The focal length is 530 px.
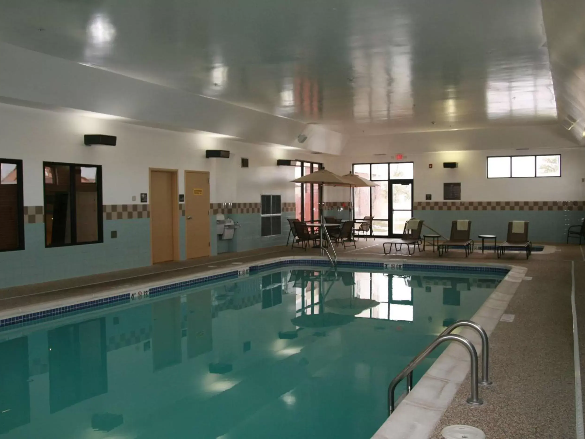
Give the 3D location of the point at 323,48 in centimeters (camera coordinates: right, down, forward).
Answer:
(37, -204, 635)

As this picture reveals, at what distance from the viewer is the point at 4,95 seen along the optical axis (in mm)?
6771

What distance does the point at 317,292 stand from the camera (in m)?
8.68

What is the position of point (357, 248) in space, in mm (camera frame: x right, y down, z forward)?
(1642, 717, 13423)

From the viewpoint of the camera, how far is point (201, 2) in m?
4.93

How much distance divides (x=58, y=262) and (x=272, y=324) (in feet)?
12.3

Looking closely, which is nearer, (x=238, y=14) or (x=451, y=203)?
(x=238, y=14)

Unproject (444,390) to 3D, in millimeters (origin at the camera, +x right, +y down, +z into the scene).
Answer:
(1009, 1130, 3517)

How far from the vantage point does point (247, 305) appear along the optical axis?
779 cm

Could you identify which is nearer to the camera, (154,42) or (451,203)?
(154,42)

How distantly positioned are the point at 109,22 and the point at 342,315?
14.6 ft

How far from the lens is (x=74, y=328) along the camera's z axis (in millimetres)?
6378

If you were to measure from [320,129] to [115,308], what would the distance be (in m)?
8.23

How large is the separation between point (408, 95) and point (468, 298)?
363 cm

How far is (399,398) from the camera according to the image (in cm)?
358

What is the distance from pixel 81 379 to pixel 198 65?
4275 millimetres

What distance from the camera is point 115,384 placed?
15.3ft

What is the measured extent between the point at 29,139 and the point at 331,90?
4.66 metres

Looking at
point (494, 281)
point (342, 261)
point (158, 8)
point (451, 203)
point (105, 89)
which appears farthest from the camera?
point (451, 203)

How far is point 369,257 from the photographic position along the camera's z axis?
1119 cm

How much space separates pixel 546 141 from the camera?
13.6 m

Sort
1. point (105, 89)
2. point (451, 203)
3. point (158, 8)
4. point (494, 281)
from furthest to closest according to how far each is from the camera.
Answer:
point (451, 203) → point (494, 281) → point (105, 89) → point (158, 8)
